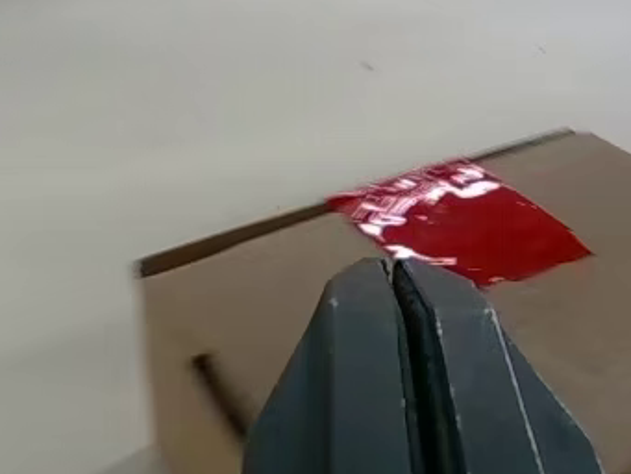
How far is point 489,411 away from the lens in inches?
2.54

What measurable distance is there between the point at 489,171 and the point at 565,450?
5.96 inches

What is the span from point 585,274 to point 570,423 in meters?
0.110

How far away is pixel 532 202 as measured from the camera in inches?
7.61

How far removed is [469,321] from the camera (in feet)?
0.244

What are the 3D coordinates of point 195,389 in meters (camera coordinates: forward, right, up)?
(0.149, -0.024, -0.031)

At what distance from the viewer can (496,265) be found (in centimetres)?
17.1

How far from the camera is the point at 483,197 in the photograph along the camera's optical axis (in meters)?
0.196

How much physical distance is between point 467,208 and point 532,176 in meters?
0.026

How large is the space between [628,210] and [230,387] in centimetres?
11.5

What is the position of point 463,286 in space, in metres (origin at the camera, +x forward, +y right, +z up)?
(0.082, 0.017, -0.006)

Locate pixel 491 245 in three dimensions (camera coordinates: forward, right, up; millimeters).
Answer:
(178, 43, -2)

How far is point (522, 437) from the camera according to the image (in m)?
0.063

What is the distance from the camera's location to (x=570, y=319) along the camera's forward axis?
0.508 ft

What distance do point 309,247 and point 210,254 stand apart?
24 mm

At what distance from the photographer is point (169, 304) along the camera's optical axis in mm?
163

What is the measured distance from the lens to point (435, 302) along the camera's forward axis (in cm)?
7.8
